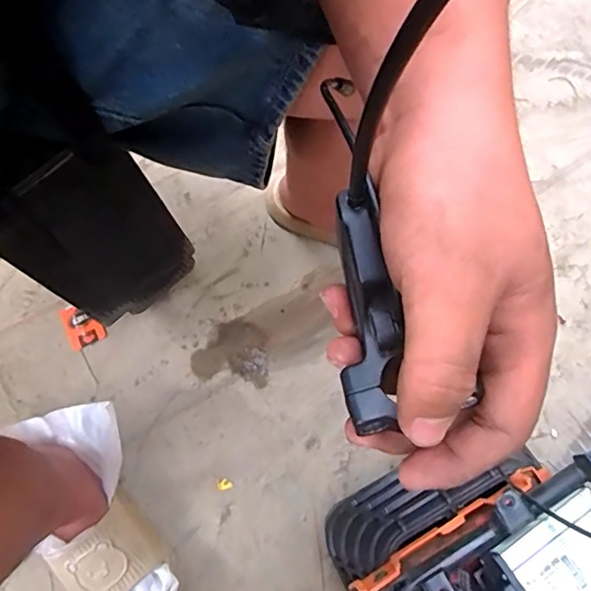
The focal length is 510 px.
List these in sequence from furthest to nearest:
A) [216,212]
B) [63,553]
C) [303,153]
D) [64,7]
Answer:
1. [216,212]
2. [63,553]
3. [303,153]
4. [64,7]

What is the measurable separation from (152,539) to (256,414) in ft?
0.66

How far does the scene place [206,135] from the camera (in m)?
0.41

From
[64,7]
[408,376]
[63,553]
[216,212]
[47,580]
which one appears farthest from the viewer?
[216,212]

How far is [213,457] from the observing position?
2.307ft

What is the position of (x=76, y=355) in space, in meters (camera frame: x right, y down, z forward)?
(-0.316, 0.087, 0.743)

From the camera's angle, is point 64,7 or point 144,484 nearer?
point 64,7

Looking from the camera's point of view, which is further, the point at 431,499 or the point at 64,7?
the point at 431,499

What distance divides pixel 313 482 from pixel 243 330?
23.5 centimetres

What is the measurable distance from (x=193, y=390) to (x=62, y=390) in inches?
7.21

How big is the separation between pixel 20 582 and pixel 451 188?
2.510ft

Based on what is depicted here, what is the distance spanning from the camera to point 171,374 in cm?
73.6

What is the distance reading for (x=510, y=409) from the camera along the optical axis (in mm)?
180

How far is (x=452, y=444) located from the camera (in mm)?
190

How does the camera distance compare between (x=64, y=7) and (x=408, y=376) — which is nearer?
(x=408, y=376)

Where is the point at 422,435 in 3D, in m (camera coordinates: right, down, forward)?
(0.043, 0.048, 0.172)

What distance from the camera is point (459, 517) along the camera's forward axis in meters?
0.47

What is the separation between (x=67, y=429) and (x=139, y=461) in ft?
0.34

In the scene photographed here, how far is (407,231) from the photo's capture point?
15.9 cm

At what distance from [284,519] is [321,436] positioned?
0.12m

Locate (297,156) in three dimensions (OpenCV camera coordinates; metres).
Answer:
(0.002, -0.141, 0.519)

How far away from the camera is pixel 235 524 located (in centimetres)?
68.0

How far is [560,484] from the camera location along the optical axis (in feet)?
1.45
